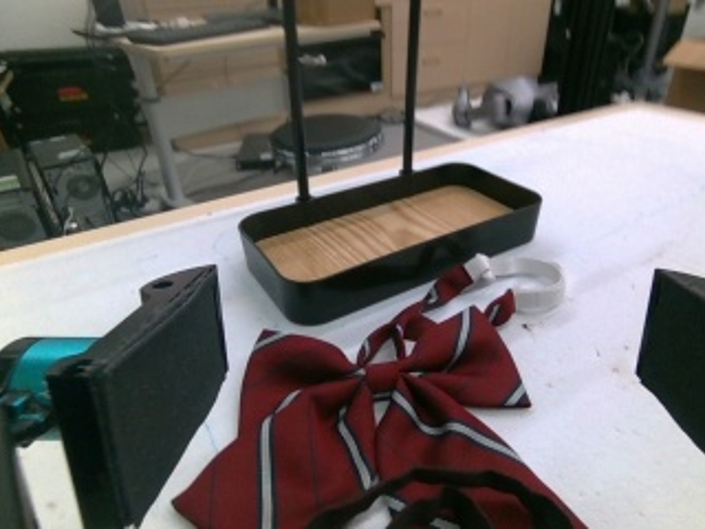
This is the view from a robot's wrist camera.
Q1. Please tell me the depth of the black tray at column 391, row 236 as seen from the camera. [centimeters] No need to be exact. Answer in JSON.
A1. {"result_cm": 34}

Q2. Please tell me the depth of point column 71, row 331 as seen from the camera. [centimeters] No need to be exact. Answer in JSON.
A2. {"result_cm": 28}

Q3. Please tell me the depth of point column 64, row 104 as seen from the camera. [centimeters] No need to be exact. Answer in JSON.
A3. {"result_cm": 234}

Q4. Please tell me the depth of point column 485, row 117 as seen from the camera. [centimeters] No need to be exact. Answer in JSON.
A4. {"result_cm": 247}

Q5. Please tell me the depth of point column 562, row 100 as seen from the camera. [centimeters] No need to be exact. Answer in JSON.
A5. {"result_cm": 146}

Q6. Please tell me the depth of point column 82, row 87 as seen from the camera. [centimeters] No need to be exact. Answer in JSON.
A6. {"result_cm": 234}

